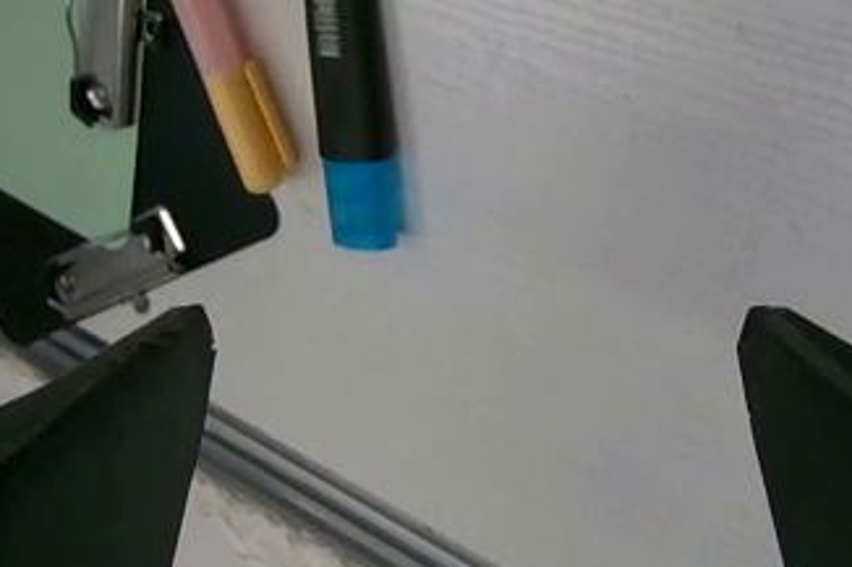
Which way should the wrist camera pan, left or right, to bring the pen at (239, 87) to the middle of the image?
Left

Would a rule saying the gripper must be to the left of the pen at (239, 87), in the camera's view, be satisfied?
No

